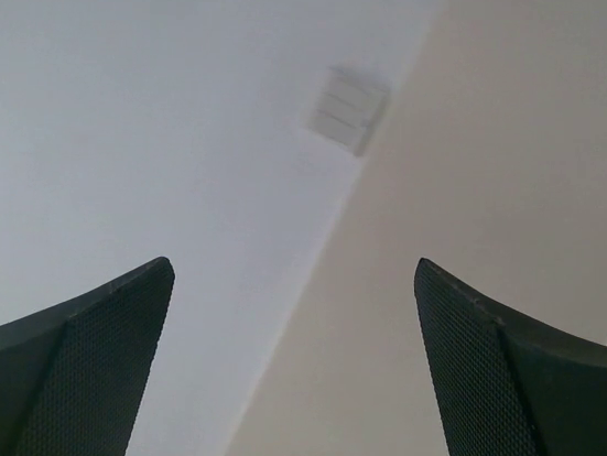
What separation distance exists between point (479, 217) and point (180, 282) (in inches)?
14.61

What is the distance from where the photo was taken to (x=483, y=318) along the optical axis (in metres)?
0.092

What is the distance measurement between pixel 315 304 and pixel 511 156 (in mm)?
280

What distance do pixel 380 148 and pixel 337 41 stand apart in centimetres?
14.4

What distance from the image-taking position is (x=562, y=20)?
46.6cm

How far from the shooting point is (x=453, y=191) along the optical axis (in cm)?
49.0

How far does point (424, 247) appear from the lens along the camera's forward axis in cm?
49.5

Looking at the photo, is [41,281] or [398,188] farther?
[41,281]

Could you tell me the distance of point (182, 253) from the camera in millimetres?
549

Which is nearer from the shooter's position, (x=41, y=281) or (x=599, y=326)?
(x=599, y=326)

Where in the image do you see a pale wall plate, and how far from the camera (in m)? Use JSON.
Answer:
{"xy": [344, 111], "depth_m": 0.523}

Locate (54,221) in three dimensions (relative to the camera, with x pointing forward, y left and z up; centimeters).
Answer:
(55.5, 32.0, 0.8)

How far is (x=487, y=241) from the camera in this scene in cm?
48.8

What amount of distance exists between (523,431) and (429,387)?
46.5cm

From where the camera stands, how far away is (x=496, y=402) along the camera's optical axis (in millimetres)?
82

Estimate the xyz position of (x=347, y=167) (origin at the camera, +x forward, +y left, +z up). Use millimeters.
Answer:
(525, -54, 73)

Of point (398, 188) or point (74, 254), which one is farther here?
point (74, 254)

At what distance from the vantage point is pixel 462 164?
487mm
